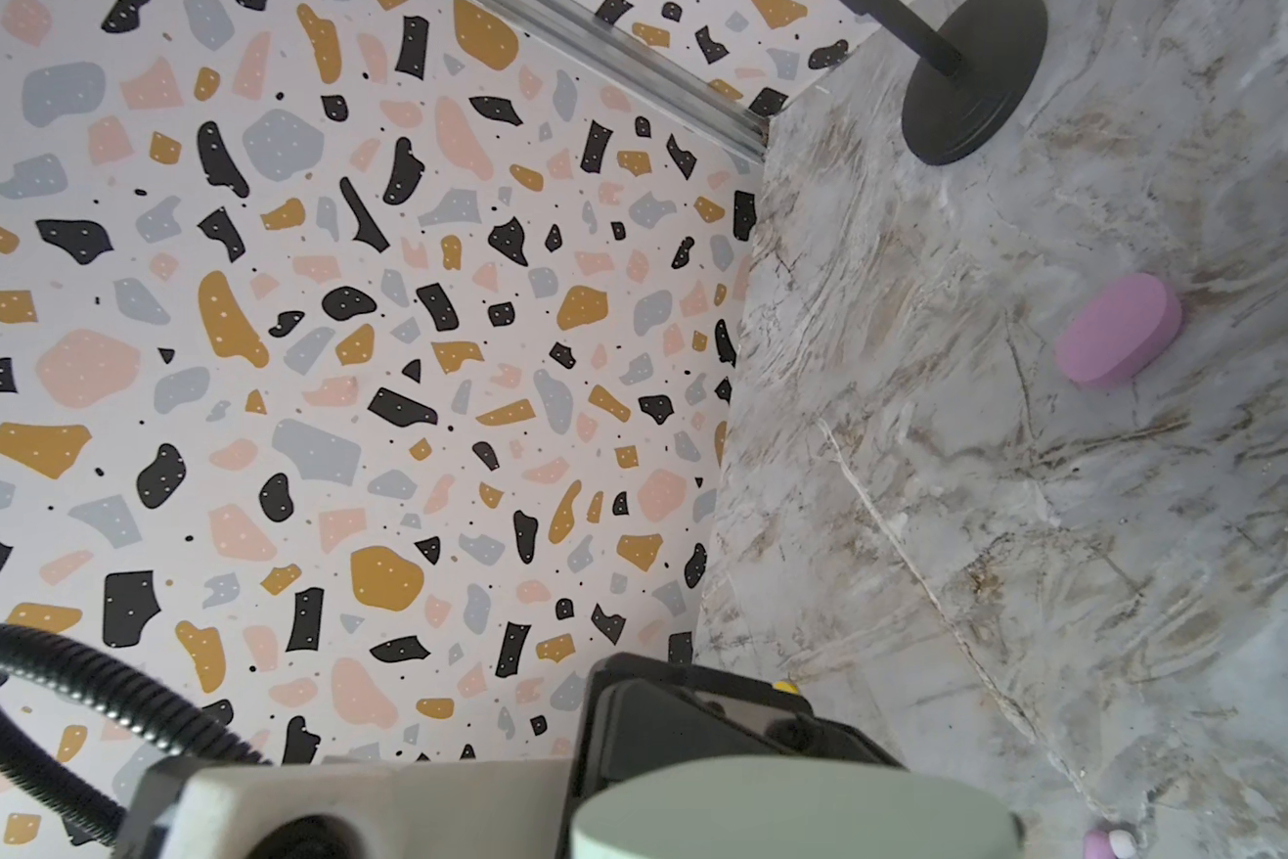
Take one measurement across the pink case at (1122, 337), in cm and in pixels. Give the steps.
True span ≈ 4.4 cm
Opposite edges: (1091, 300), (1146, 365)
Span in the image = sqrt((1146 - 1091)^2 + (365 - 300)^2) = 85 px
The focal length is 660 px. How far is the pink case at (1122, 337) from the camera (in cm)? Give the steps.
Distance = focal length * true span / span in the image = 660 * 4.4 / 85 = 34.2 cm
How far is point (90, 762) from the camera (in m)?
0.513
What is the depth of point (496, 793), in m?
0.145
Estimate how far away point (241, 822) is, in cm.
9.8
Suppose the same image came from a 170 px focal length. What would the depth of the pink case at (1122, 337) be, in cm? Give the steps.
Distance = focal length * true span / span in the image = 170 * 4.4 / 85 = 8.8 cm
